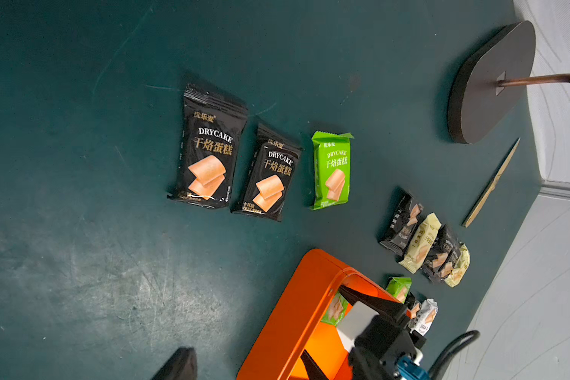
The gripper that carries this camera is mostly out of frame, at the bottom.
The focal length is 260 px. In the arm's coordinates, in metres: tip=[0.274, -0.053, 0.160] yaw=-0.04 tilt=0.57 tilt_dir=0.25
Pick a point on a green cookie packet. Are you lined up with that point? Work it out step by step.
Green cookie packet: at (399, 285)
Spot straight below the gripper: (182, 236)
Offset right in the picture ≈ 0.309 m
Offset up in the picture ≈ -0.134 m
Picture right, in the arm's axes = (cos(yaw), sin(yaw)) = (cos(-0.04), sin(-0.04)) = (0.999, -0.040)
Picture up, in the arm's axes = (-sin(yaw), cos(yaw)) = (0.040, 0.999)
Move = offset right × picture right + offset up × picture up = 0.309 × (0.999, -0.040) + (-0.134) × (0.040, 0.999) = (0.303, -0.146) m
New position = tip + move = (0.274, -0.053) + (0.303, -0.146) = (0.577, -0.199) m
Distance to move = √(0.303² + (-0.146)²) = 0.336 m
Lined up (within 0.02 m)? 0.336 ≥ 0.02, so no
